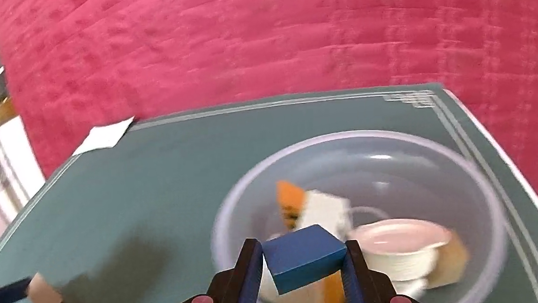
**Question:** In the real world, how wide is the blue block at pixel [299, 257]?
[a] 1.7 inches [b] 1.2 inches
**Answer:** [b]

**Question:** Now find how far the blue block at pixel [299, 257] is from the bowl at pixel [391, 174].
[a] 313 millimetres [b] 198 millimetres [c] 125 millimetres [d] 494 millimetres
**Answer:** [b]

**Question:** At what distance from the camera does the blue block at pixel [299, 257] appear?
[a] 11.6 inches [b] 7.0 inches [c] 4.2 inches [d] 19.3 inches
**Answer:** [c]

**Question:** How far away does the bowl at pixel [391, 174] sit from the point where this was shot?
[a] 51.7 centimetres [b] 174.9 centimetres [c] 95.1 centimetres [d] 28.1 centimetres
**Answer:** [d]

